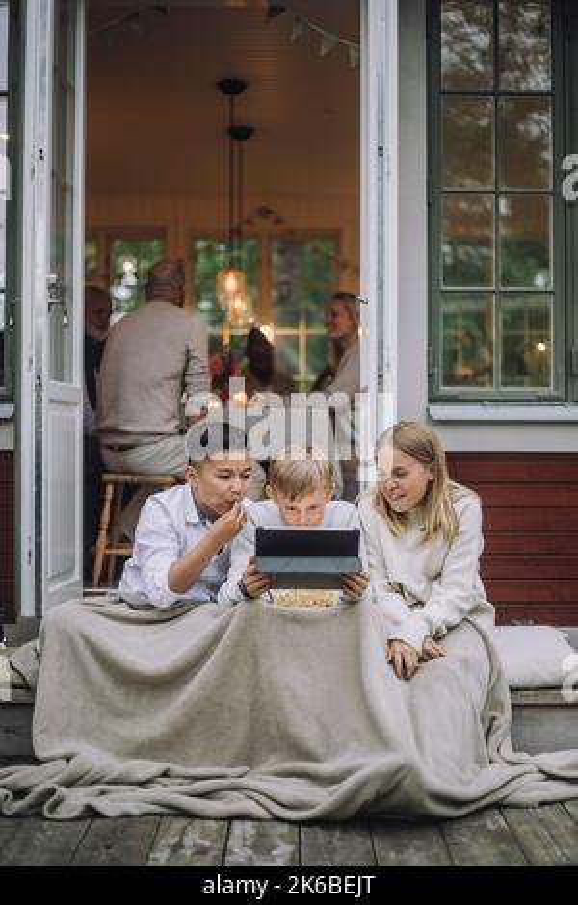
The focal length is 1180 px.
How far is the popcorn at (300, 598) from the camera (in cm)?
317.2
